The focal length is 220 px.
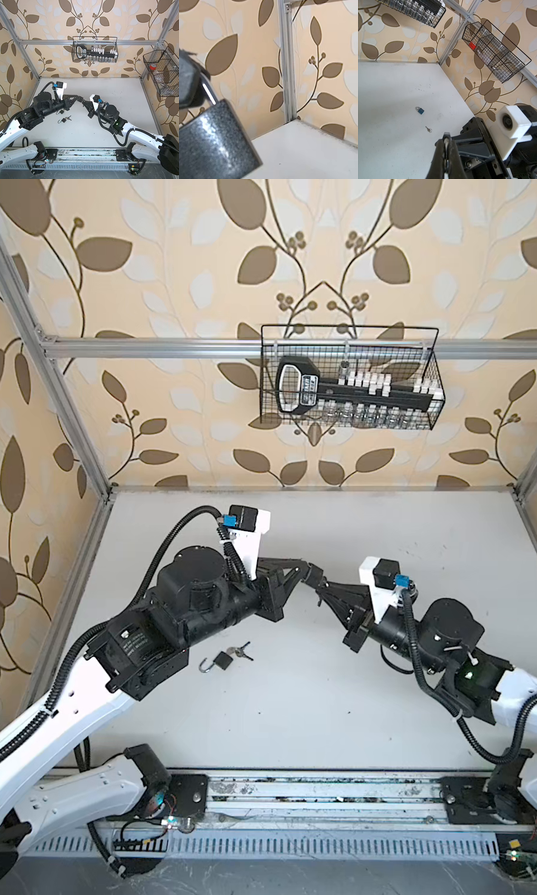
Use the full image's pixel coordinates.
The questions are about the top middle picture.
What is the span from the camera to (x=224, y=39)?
28.35 inches

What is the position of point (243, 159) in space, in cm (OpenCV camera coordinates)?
(-1.0, 2.5, 8.1)

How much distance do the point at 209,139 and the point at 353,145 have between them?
26.93 inches

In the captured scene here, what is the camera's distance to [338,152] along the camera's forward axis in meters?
0.663

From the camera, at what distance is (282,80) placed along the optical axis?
900mm

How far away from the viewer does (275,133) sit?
2.611 feet

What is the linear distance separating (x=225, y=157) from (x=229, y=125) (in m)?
0.011

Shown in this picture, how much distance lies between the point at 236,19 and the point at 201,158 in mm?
700

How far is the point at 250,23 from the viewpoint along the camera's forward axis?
0.768 metres

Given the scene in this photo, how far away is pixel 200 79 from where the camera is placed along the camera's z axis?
8.9 cm

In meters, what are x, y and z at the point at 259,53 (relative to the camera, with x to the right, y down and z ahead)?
(-0.035, -0.117, 0.812)

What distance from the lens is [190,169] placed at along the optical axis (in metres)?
0.080

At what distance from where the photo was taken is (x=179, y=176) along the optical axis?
80mm

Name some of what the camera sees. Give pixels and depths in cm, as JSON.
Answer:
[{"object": "padlock", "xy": [209, 152], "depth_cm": 8.1}]

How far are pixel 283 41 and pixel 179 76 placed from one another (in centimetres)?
78.3
